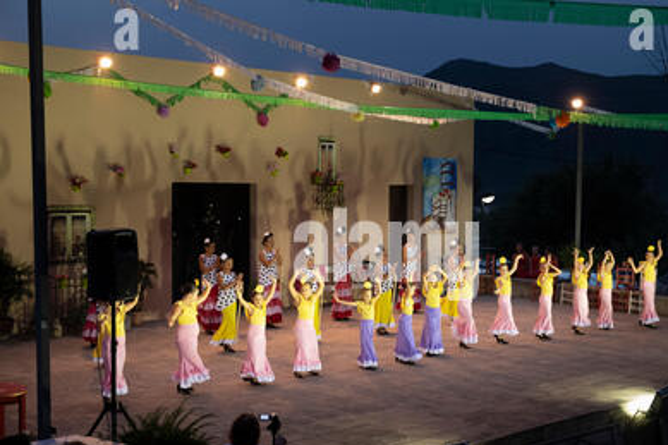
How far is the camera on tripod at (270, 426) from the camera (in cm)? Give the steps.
Edge pixels: (260, 413), (276, 435)
Physical span: about 17.5 cm
Span in the image = sqrt((276 - 260)^2 + (435 - 413)^2) = 27 px
Focal length: about 910 px
Depth = focal length * physical span / span in the image = 910 * 17.5 / 27 = 589.8 cm
